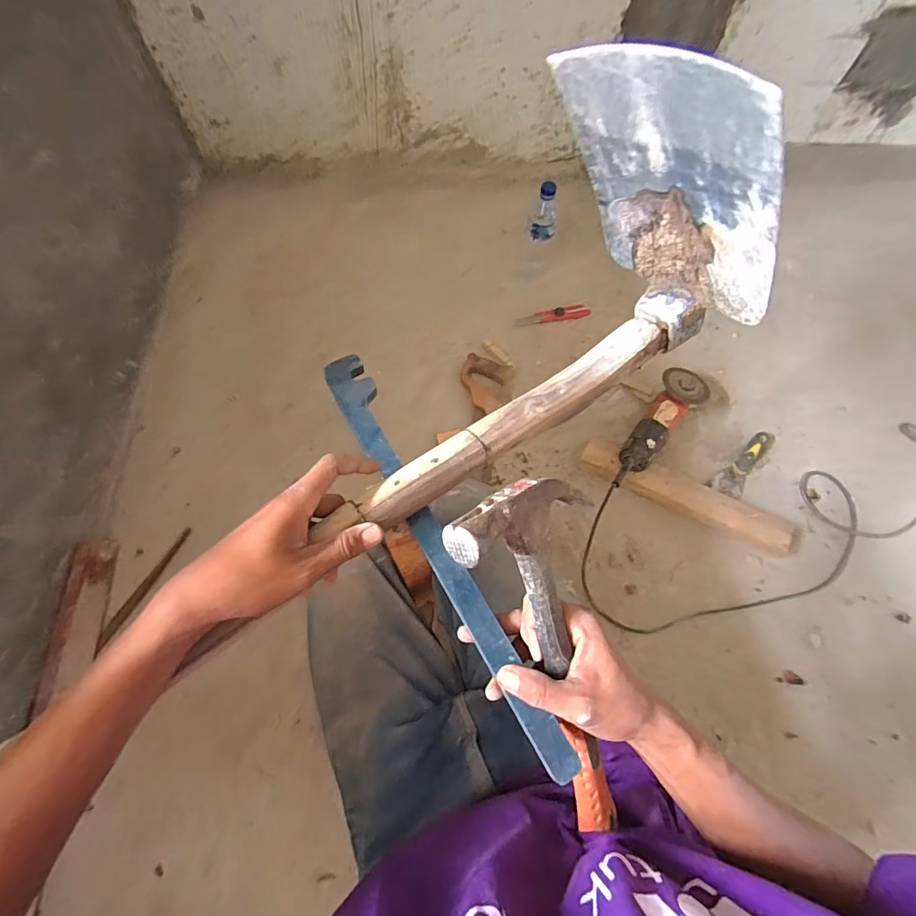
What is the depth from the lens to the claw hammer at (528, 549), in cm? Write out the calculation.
Edges: (535, 478), (582, 831)
True size parallel to the image plane ≈ 27.3 cm
Apparent size = sqrt((582 - 535)^2 + (831 - 478)^2) = 356 px
Focal length ≈ 460 px
Depth = focal length * true size / apparent size = 460 * 27.3 / 356 = 35.3 cm
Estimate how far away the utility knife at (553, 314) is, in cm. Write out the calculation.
Edges: (516, 321), (590, 310)
True size parallel to the image plane ≈ 17.9 cm
Apparent size = sqrt((590 - 516)^2 + (321 - 310)^2) = 75 px
Depth = focal length * true size / apparent size = 460 * 17.9 / 75 = 109.8 cm
